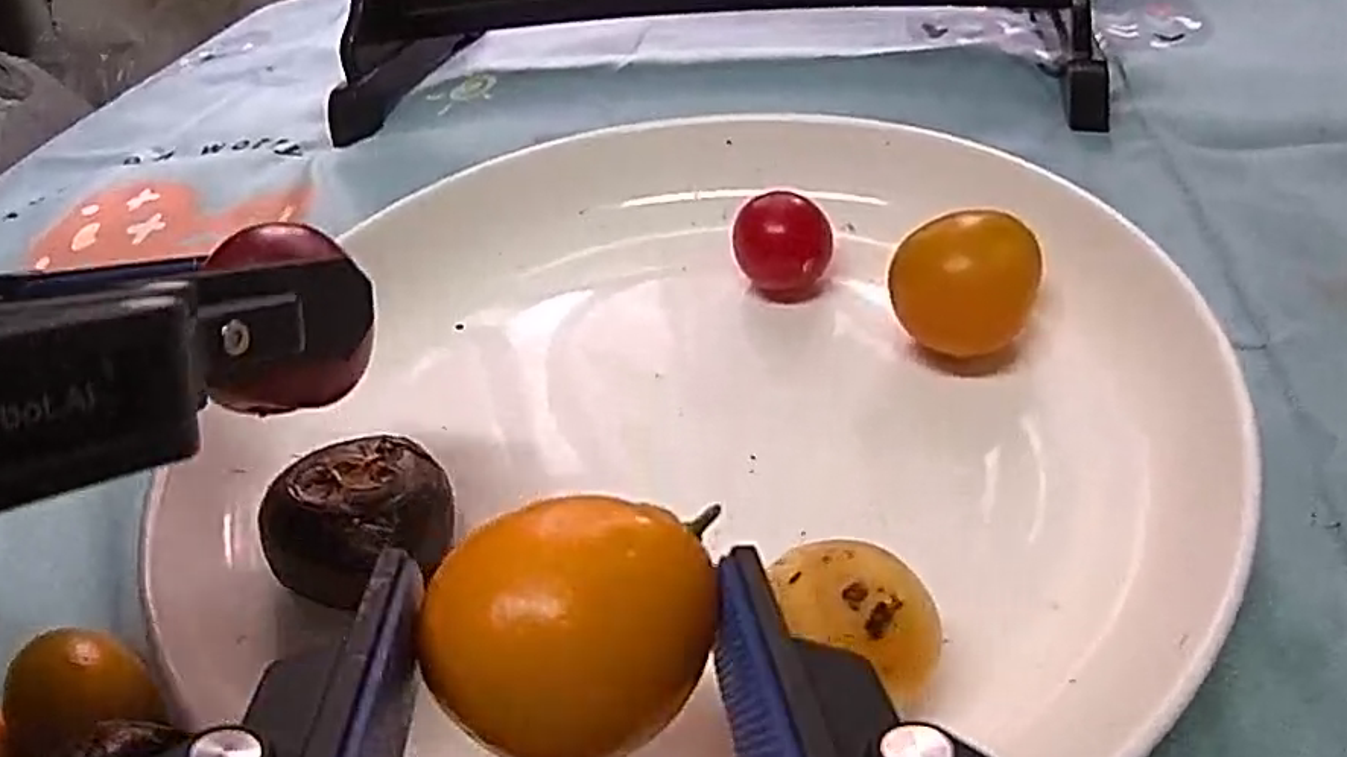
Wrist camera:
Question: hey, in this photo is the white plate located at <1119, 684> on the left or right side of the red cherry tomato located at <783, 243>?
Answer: right

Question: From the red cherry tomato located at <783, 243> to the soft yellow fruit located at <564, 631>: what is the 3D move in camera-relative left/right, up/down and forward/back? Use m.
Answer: 0.059 to the left, 0.060 down, 0.150 back

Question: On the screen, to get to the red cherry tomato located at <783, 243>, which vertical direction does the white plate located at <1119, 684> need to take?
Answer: up

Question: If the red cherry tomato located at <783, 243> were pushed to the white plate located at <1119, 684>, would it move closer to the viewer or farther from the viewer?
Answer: closer

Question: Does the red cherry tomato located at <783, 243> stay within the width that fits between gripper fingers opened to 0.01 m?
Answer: no

